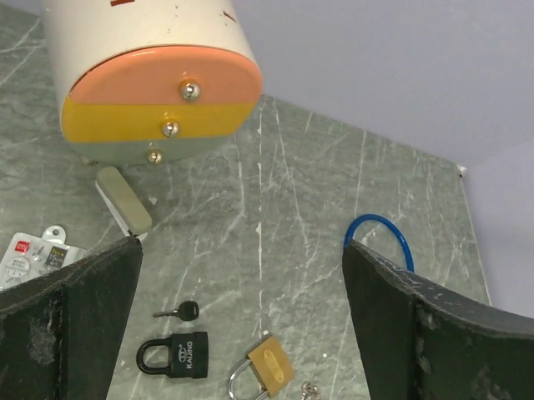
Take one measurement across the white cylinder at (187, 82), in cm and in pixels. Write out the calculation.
Actual size: about 22.1 cm
Edges: (53, 82), (262, 82)
Size in the image = 262 - 53 = 209 px
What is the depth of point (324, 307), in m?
0.608
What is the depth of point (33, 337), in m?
0.077
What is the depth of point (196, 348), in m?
0.461
